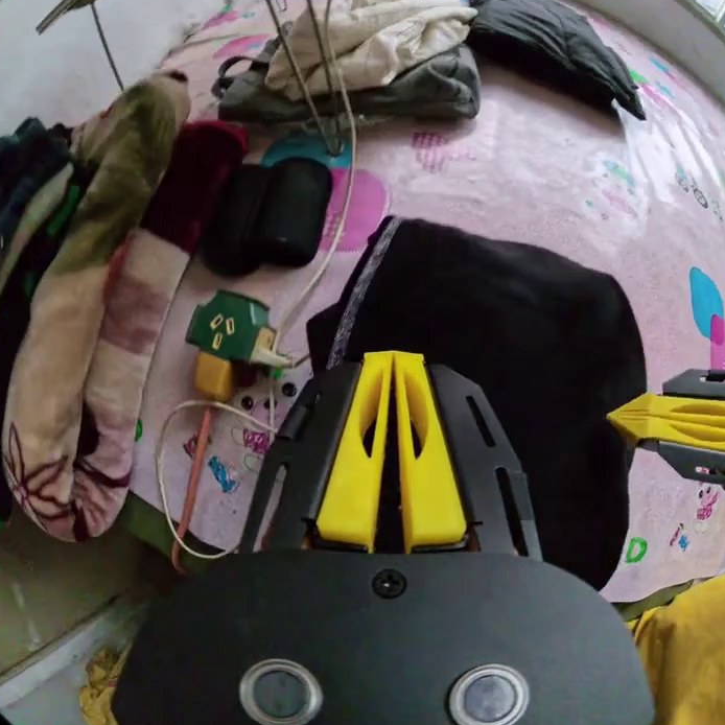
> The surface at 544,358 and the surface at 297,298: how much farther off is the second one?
The surface at 297,298 is 13.5 centimeters farther back.
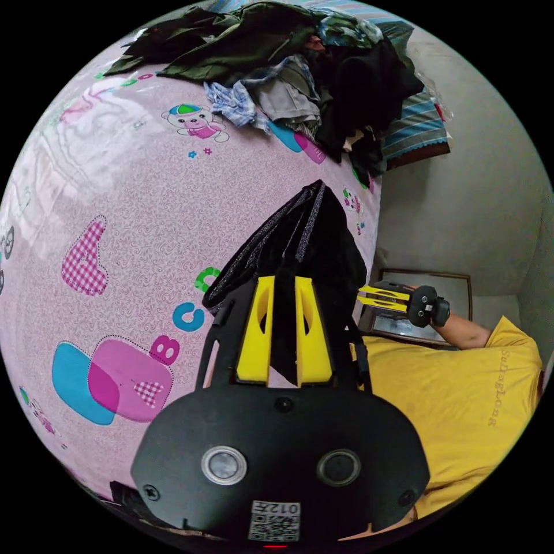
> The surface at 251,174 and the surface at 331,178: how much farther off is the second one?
The surface at 331,178 is 15.3 centimeters farther back.
